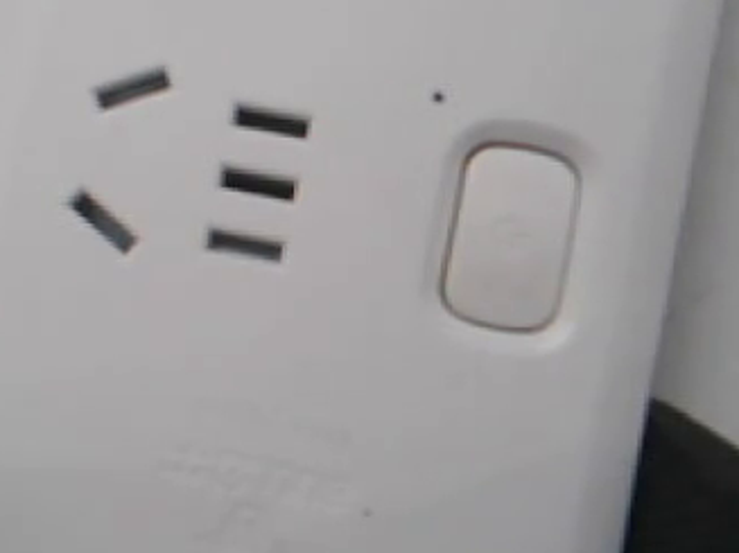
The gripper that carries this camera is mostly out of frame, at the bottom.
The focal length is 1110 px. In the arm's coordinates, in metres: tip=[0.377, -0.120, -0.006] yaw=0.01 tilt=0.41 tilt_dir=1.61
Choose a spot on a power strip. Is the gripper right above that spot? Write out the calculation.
Power strip: at (281, 418)
Going straight down, the gripper lands at: (269, 528)
Error right in the picture ≈ 0.001 m
Error up in the picture ≈ 0.013 m
Picture right, in the arm's axes = (cos(yaw), sin(yaw)) = (cos(0.01), sin(0.01)) = (1.000, 0.010)
Picture up, in the arm's axes = (-sin(yaw), cos(yaw)) = (-0.010, 1.000)
Move = error right * picture right + error up * picture up = 0.001 * (1.000, 0.010) + 0.013 * (-0.010, 1.000) = (0.001, 0.013) m
Goal = tip + move = (0.377, -0.120) + (0.001, 0.013) = (0.378, -0.107) m
Distance to move = sqrt(0.001^2 + 0.013^2) = 0.013 m
Lined up (within 0.02 m)? 0.013 < 0.02, so yes
